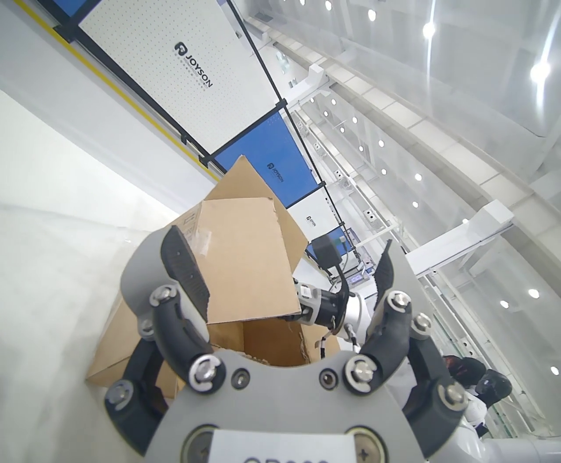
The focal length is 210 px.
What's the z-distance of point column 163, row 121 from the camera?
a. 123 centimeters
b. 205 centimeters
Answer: b. 205 centimeters
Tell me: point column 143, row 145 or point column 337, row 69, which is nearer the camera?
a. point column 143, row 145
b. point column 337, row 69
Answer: a. point column 143, row 145
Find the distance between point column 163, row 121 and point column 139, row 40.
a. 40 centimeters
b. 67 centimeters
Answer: b. 67 centimeters
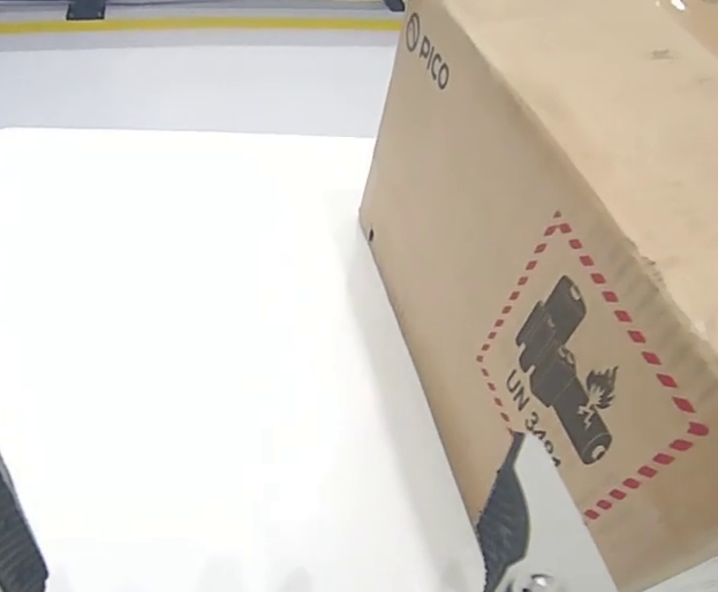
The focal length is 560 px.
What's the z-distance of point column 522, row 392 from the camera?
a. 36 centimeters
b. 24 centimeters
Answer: b. 24 centimeters
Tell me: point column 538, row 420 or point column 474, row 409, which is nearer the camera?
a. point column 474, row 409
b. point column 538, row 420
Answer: b. point column 538, row 420
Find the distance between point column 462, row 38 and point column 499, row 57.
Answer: 3 centimeters
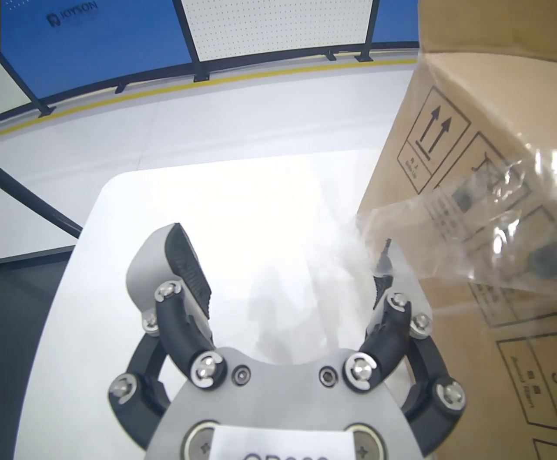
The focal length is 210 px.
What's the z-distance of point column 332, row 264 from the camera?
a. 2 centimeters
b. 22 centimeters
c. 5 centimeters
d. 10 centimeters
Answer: b. 22 centimeters
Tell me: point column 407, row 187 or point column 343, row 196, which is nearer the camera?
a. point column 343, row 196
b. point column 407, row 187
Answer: b. point column 407, row 187
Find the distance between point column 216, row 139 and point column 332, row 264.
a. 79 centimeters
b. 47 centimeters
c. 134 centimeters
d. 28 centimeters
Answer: c. 134 centimeters
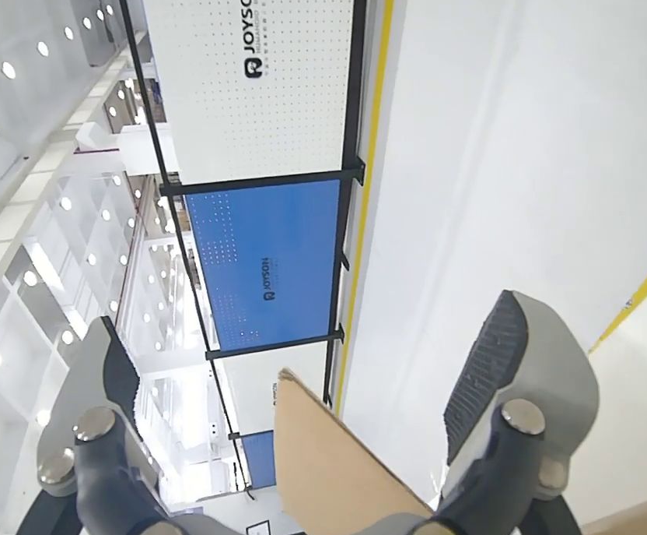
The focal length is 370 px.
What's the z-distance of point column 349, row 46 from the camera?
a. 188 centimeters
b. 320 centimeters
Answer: a. 188 centimeters
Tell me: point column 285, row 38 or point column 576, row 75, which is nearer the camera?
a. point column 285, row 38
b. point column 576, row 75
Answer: b. point column 576, row 75
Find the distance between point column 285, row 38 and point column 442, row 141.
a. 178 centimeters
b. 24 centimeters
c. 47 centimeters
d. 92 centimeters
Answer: d. 92 centimeters
